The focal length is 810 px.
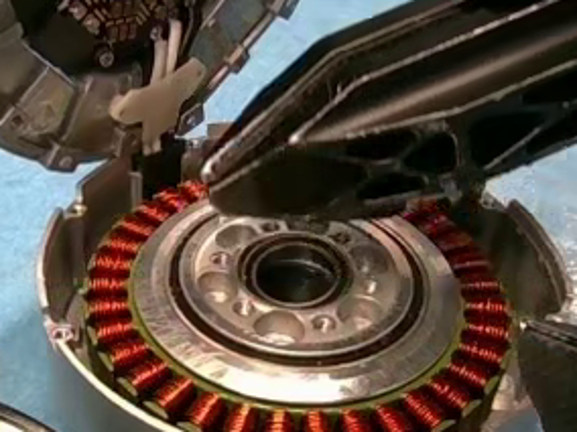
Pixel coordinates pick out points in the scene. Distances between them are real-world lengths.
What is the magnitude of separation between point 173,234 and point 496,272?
6.2cm

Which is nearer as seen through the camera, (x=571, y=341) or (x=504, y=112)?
(x=571, y=341)

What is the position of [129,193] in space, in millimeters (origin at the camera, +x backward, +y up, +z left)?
(-161, 5, 33)

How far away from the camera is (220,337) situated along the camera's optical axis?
132 millimetres

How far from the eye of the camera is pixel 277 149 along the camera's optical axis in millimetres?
122

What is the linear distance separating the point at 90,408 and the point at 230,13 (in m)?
0.083

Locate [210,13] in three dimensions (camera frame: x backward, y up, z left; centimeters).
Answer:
(-15.7, 3.9, 1.5)

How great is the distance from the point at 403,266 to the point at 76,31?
7.1 centimetres

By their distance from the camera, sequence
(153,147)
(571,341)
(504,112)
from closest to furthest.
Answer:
(571,341) < (504,112) < (153,147)

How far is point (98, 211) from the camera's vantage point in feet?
0.503

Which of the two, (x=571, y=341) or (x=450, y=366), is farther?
(x=450, y=366)

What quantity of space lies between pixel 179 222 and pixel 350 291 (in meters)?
0.035

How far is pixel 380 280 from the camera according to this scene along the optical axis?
14.5 cm

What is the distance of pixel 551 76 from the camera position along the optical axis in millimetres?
120

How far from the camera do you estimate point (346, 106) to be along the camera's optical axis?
0.122 meters

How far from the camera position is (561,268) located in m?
0.144

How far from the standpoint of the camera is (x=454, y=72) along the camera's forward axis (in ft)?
0.398

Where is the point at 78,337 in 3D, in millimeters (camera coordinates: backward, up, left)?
(-135, -21, 36)

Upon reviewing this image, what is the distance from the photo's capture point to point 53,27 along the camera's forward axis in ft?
0.427

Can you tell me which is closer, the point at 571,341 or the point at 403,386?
the point at 571,341

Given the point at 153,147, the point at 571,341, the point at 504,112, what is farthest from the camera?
the point at 153,147

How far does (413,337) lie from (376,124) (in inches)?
1.51

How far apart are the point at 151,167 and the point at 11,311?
1.74 inches
